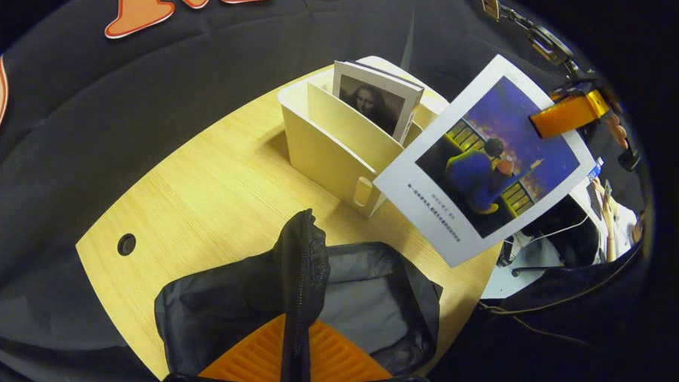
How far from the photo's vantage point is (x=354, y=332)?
1.055ft

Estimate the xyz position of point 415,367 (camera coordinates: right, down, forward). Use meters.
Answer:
(0.155, 0.322, 0.288)

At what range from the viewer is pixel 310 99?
0.45 m

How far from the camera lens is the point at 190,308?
0.28 m

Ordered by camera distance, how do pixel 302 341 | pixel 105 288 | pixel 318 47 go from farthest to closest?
pixel 318 47
pixel 105 288
pixel 302 341

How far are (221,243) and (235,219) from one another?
6.1 cm

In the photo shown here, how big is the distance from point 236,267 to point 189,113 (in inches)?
16.92

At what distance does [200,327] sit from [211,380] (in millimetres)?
322

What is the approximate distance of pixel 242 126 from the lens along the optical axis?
0.60m

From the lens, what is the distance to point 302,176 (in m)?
0.52

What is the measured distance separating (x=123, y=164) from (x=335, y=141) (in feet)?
1.53

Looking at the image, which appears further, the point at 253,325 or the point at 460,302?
the point at 460,302

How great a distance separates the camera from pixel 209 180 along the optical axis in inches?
19.03

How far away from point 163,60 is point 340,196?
0.48 metres

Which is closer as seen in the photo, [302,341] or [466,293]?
[302,341]

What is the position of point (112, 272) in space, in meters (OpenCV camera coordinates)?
(-0.480, 0.181, 0.311)

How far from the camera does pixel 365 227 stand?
0.46 meters

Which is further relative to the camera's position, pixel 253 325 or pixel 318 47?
pixel 318 47

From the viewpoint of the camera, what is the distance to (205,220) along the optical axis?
424 mm

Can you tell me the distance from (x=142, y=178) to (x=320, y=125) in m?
0.47

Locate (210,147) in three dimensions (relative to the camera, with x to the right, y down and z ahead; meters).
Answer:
(-0.320, -0.140, 0.544)

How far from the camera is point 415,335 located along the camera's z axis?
324mm

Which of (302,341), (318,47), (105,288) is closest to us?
(302,341)
